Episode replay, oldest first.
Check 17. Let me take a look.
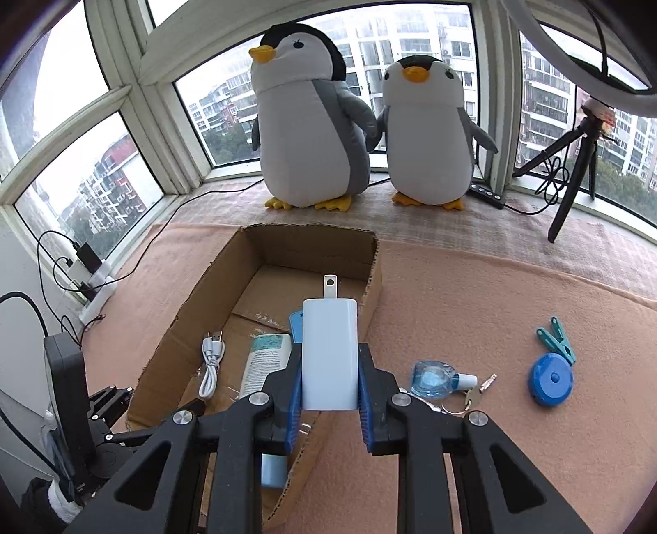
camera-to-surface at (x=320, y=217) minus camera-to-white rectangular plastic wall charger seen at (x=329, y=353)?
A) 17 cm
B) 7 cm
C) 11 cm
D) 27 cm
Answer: D)
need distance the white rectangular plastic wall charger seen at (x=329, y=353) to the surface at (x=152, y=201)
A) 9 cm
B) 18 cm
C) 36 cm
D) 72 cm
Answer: D)
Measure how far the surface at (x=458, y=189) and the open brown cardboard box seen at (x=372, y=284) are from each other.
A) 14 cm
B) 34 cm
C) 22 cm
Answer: C)
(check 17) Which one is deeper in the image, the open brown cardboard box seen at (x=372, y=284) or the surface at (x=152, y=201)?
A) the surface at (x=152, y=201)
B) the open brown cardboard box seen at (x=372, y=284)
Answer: A)
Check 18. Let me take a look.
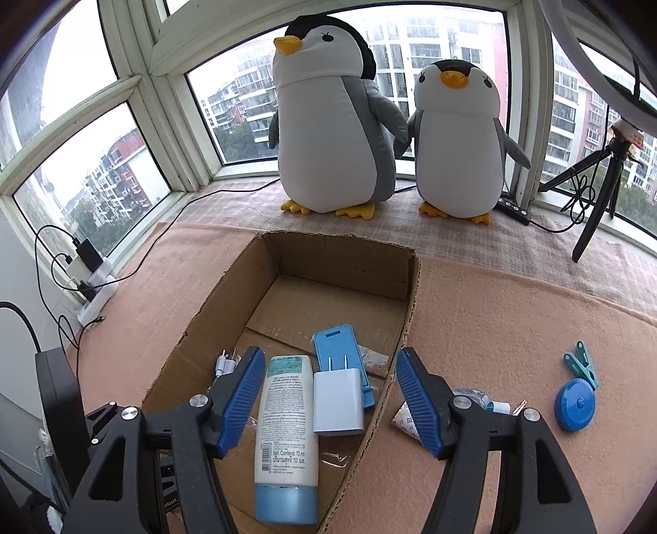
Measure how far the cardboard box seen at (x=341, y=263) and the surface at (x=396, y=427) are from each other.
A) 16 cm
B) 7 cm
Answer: A)
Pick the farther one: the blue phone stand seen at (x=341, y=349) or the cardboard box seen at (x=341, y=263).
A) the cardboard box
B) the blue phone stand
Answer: A)
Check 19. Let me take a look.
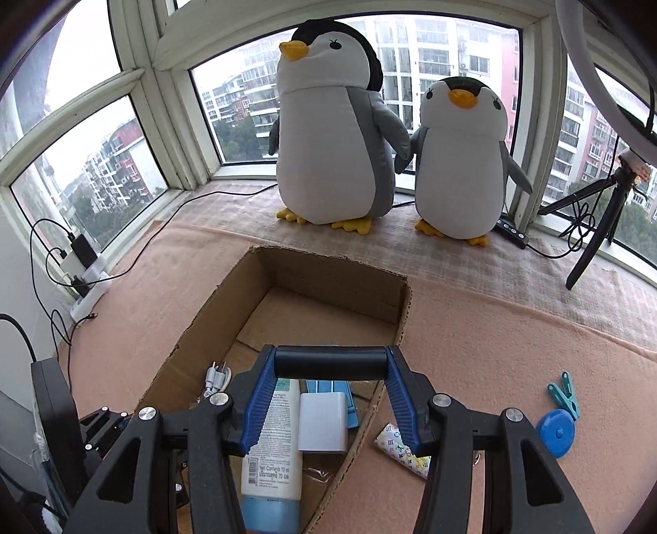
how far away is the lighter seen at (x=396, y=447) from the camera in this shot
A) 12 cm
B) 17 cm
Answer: B)
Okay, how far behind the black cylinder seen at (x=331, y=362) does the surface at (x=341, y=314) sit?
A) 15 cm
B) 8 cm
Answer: A)
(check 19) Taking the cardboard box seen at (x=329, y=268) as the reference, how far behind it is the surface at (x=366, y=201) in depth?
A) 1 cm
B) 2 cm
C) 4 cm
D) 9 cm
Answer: D)
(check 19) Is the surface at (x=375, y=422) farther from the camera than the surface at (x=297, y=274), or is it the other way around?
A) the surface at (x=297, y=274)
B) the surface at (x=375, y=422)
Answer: A)
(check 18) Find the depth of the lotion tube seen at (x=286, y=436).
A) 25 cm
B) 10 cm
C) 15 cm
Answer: C)
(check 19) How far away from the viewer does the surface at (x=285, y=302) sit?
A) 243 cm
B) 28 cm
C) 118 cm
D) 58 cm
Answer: B)
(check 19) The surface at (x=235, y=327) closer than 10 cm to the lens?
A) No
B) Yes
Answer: A)
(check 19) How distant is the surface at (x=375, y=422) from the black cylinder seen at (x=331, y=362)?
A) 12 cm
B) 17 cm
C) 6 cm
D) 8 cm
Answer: A)
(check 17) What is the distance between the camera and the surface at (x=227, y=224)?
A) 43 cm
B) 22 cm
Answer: A)
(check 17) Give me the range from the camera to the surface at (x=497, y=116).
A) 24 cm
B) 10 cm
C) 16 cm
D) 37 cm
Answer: A)
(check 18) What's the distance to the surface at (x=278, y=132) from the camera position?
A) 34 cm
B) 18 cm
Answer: A)
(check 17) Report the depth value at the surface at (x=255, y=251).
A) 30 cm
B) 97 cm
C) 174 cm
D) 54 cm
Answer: A)
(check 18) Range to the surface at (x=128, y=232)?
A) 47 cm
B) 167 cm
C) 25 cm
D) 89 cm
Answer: A)
